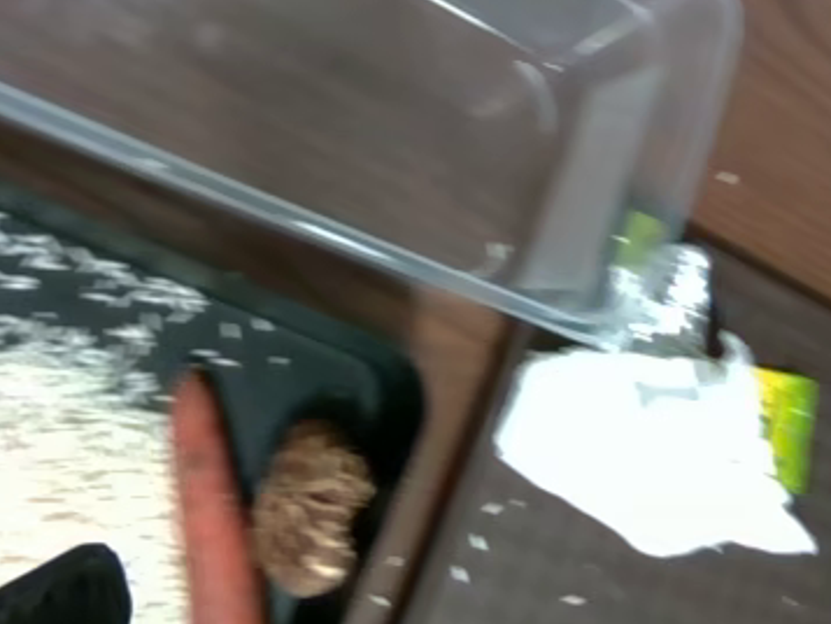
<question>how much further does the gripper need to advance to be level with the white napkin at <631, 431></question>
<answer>19.1 cm</answer>
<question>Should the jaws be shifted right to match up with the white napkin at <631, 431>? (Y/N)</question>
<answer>Y</answer>
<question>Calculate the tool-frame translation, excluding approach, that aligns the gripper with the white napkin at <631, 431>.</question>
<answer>right by 5.9 cm; down by 10.9 cm</answer>
